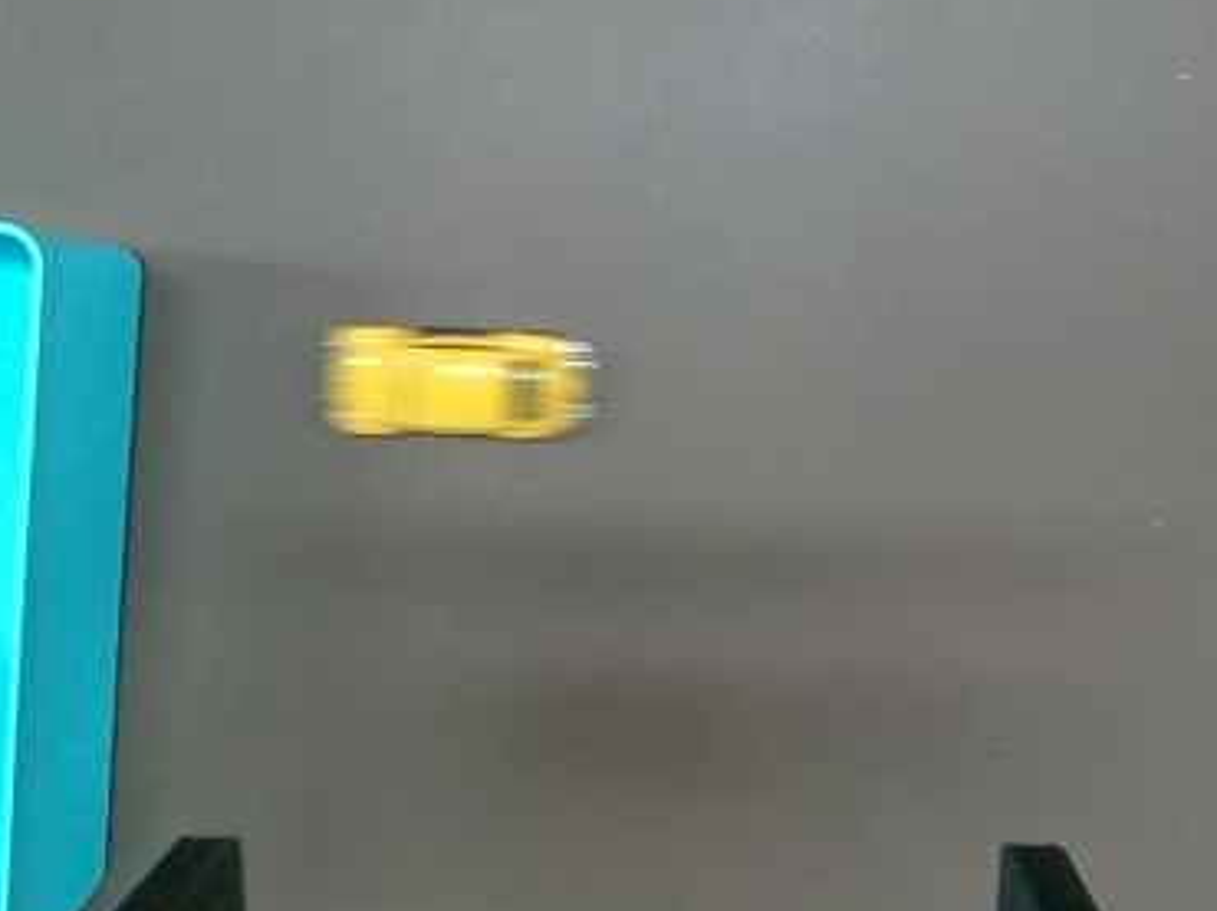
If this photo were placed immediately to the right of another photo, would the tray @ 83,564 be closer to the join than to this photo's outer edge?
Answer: Yes
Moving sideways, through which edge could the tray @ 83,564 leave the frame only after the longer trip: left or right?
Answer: Right
